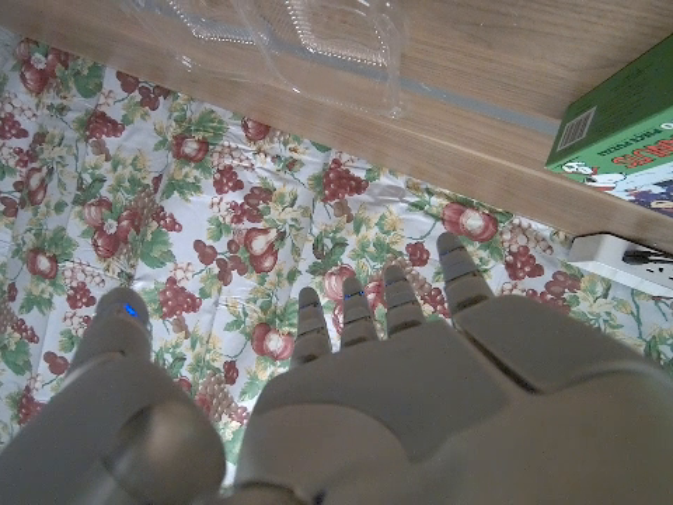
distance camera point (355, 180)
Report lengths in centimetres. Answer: 62.2 cm.
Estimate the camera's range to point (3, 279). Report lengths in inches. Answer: 26.3 in.
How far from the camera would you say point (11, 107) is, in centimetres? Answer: 68.5 cm.
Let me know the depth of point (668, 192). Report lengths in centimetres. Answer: 26.6 cm.
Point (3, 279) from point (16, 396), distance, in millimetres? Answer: 254 mm.
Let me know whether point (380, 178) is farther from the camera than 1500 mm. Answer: No.
